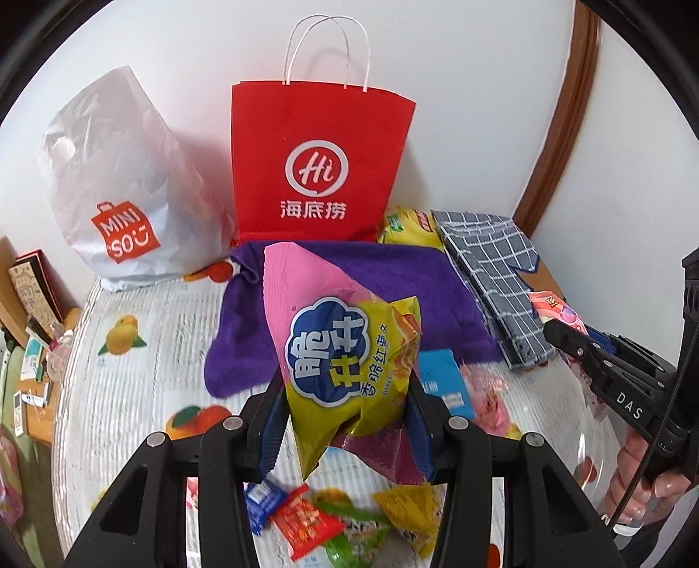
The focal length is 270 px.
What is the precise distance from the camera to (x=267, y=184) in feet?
1.078

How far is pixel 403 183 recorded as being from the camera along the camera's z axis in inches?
19.55

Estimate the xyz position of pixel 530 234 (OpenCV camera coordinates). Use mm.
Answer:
(523, -195, 607)

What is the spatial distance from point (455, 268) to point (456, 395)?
26.0 cm

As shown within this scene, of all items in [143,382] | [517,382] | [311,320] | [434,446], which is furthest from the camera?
[517,382]

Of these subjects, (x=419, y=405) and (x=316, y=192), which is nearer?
(x=419, y=405)

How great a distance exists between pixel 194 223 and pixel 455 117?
0.499 m

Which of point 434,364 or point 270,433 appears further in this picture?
point 434,364

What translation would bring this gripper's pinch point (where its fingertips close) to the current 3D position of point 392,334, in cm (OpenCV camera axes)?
(1.8, -2.3, -3.0)

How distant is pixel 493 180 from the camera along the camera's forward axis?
52.7cm

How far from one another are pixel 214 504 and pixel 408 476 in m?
0.097

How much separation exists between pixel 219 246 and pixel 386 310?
360mm

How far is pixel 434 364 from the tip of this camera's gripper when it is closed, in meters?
0.168

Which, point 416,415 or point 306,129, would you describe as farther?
point 306,129

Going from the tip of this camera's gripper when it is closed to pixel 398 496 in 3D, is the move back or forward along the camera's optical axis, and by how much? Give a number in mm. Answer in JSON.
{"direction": "forward", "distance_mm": 78}

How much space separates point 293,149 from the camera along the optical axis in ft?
0.977

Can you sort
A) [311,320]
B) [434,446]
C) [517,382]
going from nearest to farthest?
[434,446] → [311,320] → [517,382]

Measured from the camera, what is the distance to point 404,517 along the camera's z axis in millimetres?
182

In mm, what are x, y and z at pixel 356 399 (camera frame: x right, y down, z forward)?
(4, 33, 90)

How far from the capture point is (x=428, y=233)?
48.1 centimetres

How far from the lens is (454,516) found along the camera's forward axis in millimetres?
41

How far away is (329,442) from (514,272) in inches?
21.11

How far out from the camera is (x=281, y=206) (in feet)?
1.179

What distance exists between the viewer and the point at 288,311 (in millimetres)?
99

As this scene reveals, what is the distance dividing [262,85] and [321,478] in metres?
0.427

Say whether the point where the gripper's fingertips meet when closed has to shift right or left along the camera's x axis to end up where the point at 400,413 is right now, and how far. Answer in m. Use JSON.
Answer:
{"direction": "right", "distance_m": 0.022}

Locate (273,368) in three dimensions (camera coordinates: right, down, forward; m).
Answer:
(-0.073, 0.067, 0.266)
